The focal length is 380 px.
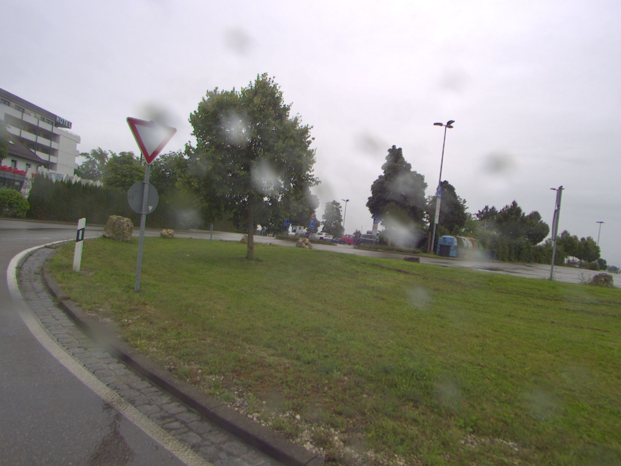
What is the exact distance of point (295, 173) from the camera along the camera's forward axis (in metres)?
11.1

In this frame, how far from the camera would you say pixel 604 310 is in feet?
26.8

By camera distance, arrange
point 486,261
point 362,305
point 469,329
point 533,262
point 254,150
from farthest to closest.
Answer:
1. point 533,262
2. point 486,261
3. point 254,150
4. point 362,305
5. point 469,329

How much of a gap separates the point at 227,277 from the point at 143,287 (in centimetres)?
212

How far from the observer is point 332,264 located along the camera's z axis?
12.2 m

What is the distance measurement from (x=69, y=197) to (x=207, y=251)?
65.2 ft

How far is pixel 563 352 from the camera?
18.4ft

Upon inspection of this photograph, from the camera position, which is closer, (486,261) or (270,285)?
(270,285)

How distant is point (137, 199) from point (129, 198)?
3.75 ft

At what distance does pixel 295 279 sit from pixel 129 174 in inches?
1263

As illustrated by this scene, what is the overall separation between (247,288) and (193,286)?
44.2 inches

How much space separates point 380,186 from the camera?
28.3 m

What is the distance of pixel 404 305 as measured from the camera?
7.95 m

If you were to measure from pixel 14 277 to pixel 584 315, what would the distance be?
11.1 meters

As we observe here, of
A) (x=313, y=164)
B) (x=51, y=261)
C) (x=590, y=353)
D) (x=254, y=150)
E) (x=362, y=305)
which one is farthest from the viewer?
(x=254, y=150)

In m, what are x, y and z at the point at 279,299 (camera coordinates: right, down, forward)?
(-0.61, 1.26, 7.56)

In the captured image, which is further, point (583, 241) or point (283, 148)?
point (583, 241)

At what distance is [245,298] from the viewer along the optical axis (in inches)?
296

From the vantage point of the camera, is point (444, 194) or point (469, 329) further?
point (444, 194)

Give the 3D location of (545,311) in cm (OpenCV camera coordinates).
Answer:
(509, 164, 797)

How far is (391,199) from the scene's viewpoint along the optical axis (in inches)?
1099

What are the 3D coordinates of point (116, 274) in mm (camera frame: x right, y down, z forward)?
(-4182, 876, 8535)

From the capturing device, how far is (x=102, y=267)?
30.1 feet
